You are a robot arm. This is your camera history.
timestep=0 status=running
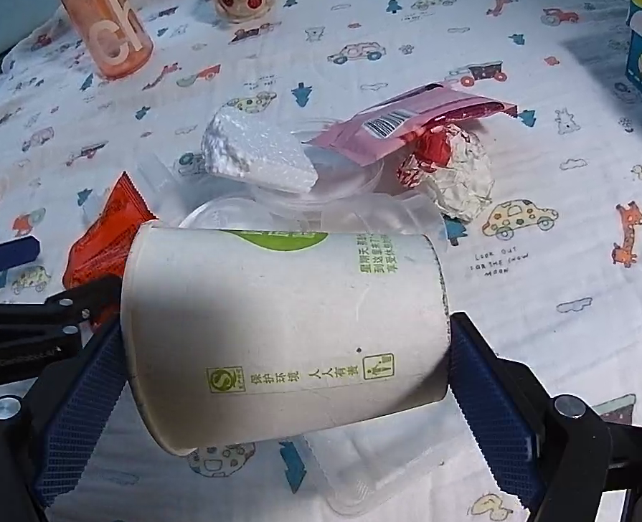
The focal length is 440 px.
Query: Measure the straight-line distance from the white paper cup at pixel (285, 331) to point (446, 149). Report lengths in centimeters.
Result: 16.9
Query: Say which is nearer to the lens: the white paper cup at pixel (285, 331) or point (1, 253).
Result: white paper cup at pixel (285, 331)
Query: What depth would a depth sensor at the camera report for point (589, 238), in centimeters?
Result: 23.5
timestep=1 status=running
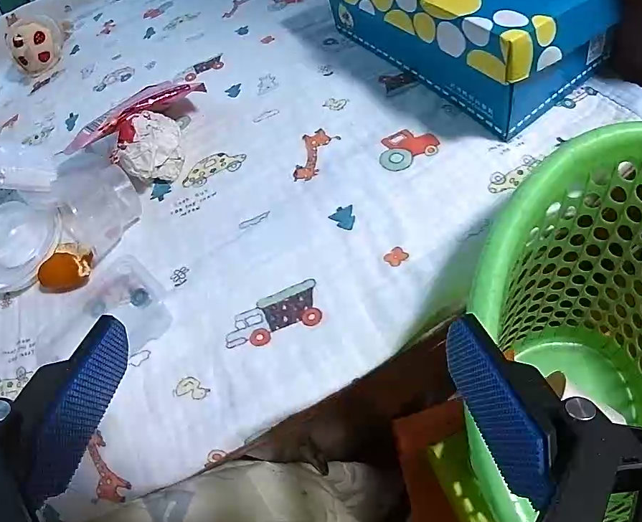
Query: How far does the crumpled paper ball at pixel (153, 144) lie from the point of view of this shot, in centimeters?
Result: 29.6
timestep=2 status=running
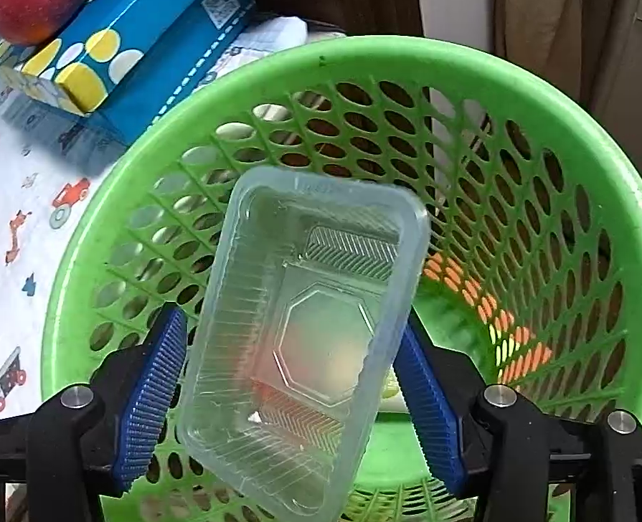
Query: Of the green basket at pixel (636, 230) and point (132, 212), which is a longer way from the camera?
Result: point (132, 212)
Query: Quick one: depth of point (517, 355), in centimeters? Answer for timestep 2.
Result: 27.6
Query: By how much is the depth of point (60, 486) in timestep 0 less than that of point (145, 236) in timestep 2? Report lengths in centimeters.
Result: 15.7
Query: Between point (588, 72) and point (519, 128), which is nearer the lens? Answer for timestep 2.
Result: point (519, 128)
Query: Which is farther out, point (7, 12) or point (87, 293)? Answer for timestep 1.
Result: point (7, 12)
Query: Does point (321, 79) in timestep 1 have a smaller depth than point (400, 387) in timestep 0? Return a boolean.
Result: false
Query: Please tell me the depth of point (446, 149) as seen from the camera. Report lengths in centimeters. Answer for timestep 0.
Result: 23.3
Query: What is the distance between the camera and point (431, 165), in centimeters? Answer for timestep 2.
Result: 26.1
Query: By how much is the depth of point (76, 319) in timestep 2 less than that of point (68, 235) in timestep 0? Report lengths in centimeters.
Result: 14.3
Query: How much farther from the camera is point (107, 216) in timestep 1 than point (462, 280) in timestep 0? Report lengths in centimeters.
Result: 5.2
